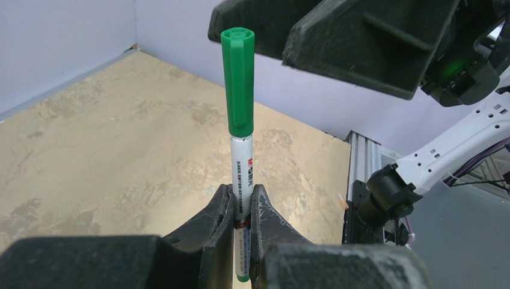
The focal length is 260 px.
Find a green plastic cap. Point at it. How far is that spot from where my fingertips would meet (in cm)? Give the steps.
Where the fingertips would meet: pixel (245, 189), depth ≈ 14.8 cm
Green plastic cap: pixel (238, 37), depth ≈ 8.6 cm
Ahead = object depth − fingertip depth = 8.6 − 14.8 = -6.2 cm
Right of the fingertips ≈ 0.1 cm
Down from the fingertips ≈ -6.0 cm
Distance = √(ahead² + right² + down²) = √((-6.2)² + 0.1² + (-6.0)²) = 8.6 cm
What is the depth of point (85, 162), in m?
0.481
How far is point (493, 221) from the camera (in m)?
0.678
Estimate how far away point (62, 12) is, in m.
0.555
